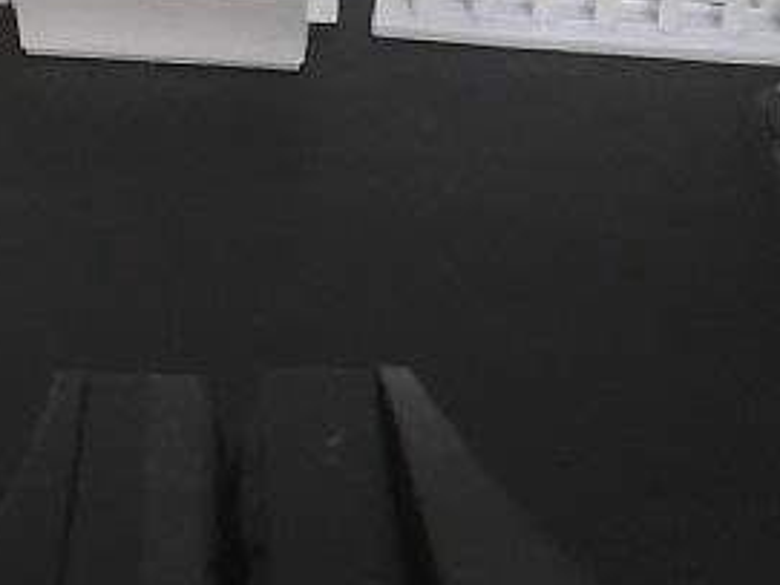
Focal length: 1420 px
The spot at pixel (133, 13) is 0.027 m above the work surface.
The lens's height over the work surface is 0.327 m.
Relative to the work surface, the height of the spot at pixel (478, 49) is 0.000 m.
